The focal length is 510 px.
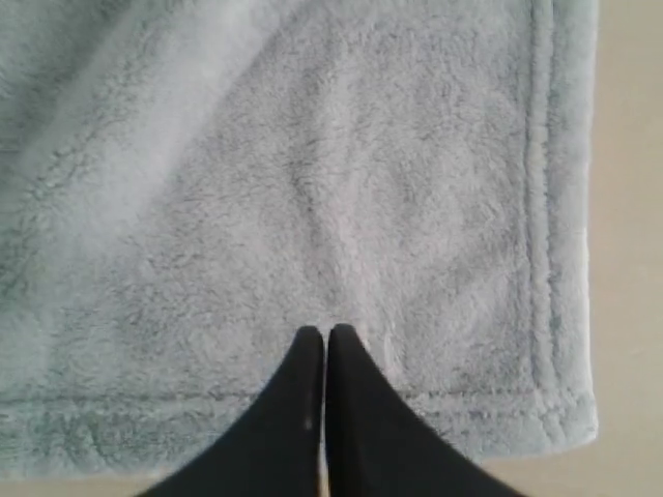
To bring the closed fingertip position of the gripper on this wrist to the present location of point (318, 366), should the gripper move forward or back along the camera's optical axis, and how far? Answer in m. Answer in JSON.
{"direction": "back", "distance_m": 0.024}

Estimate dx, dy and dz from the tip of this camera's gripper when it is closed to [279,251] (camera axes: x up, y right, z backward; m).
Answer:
(0.025, -0.016, -0.041)

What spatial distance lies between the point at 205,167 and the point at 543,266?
11.5 centimetres

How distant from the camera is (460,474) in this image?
0.210 ft

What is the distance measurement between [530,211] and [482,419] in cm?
7.0

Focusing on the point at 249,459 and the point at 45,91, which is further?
the point at 45,91

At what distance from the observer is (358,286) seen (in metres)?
0.16

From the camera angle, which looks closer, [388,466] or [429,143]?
[388,466]

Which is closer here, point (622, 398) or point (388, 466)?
point (388, 466)

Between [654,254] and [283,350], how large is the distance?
0.425ft

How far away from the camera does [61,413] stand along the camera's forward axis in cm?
15.4

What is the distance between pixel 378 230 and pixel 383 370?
0.148 feet

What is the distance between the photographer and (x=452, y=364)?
167 mm

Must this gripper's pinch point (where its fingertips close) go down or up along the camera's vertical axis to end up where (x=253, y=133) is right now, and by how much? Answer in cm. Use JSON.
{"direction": "up", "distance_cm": 6.3}

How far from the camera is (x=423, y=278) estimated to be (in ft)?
0.55

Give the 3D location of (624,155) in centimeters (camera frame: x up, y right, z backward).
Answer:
(2.5, 9.9, -17.4)

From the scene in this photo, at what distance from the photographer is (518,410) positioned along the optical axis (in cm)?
16.9

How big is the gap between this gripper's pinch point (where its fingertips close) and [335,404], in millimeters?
27

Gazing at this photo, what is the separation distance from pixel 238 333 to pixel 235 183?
0.155 feet

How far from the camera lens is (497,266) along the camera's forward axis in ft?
0.56

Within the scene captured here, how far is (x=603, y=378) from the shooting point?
17.4 cm

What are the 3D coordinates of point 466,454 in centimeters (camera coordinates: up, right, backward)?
(-7.3, 4.5, -16.8)

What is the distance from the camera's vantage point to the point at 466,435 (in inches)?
6.61

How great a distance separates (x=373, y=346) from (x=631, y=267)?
0.09 meters

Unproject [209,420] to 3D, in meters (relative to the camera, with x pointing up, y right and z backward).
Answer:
(-0.059, -0.037, -0.159)
